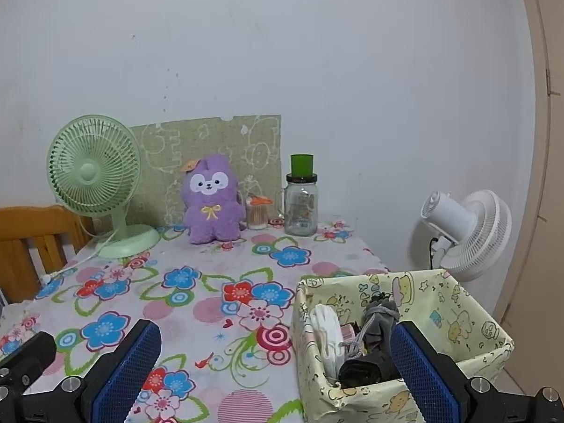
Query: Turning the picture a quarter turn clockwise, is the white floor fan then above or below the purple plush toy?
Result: Below.
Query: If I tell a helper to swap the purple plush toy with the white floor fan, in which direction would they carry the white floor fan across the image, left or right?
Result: Left.
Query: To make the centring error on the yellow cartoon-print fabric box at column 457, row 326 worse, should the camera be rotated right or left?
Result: Left.
